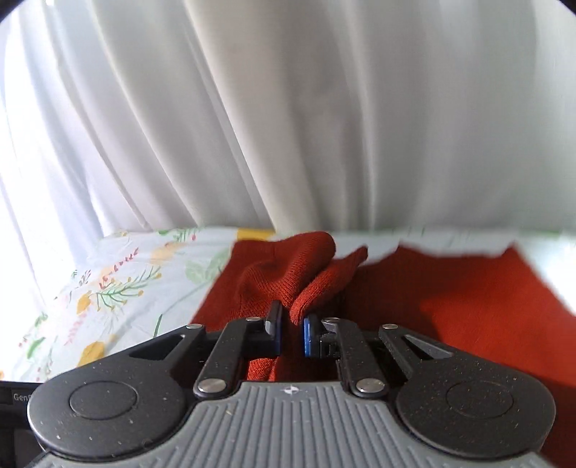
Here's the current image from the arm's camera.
nearer the camera? the spot at pixel (477,302) or the spot at pixel (371,201)

the spot at pixel (477,302)

Is the spot at pixel (390,273) less than 30 cm from the camera? Answer yes or no.

yes

Which is at a greater distance from the camera, the spot at pixel (172,327) or the spot at pixel (389,43)?

the spot at pixel (172,327)

What's the depth of the spot at pixel (460,193) in this frame?

27.5 cm

